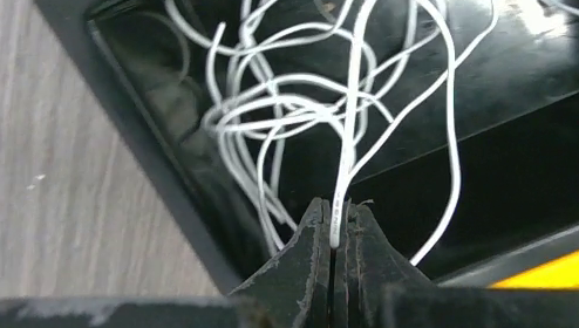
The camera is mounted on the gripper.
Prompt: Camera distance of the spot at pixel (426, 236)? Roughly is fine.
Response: Close to 16 centimeters.

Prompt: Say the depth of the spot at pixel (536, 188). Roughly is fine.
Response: It's about 16 centimeters away.

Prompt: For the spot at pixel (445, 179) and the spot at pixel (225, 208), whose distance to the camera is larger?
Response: The spot at pixel (445, 179) is more distant.

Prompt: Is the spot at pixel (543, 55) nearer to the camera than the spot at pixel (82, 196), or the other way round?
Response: Should be the spot at pixel (543, 55).

